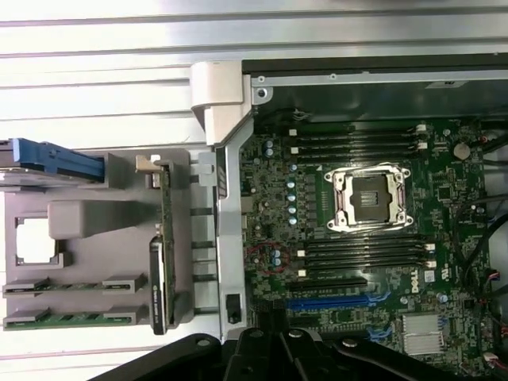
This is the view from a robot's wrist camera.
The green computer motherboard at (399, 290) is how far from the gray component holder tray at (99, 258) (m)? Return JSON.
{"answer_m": 0.353}
